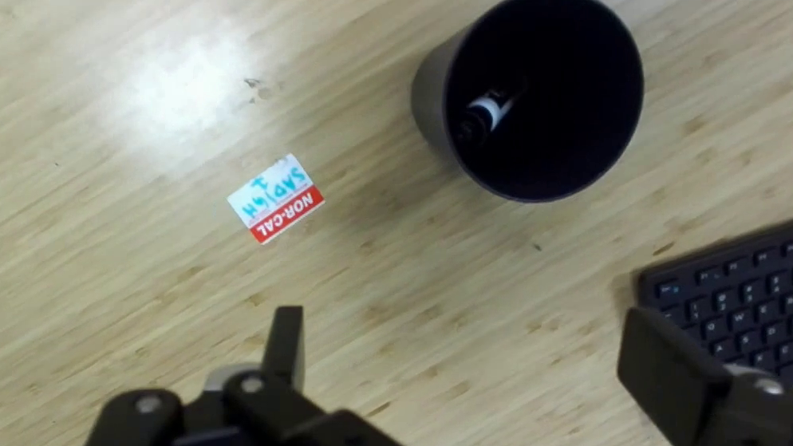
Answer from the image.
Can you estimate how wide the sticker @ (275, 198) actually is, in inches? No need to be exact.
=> about 2in
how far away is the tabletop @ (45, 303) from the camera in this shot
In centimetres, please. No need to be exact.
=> about 37cm
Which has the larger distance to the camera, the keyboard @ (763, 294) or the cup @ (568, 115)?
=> the keyboard
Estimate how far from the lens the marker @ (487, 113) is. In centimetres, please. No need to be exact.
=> about 28cm
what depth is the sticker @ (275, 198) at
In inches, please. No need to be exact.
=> about 14in
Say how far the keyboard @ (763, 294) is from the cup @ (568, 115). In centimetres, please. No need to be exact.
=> about 24cm
